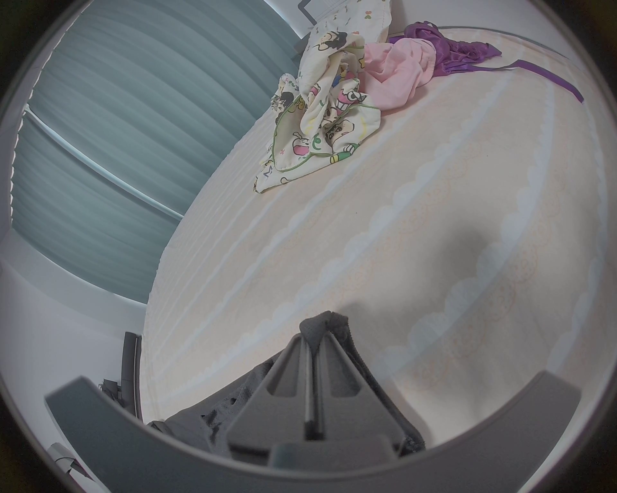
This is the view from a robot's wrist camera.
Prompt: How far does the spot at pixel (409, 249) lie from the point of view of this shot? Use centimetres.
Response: 10 cm.

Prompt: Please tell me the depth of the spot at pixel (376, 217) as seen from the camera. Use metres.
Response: 0.13 m.

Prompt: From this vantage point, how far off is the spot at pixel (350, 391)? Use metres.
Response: 0.05 m.

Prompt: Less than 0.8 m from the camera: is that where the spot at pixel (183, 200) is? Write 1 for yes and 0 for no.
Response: 0

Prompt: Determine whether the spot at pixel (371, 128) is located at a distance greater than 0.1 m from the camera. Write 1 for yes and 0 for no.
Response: 1

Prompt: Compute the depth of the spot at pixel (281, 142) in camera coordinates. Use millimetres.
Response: 210 mm.

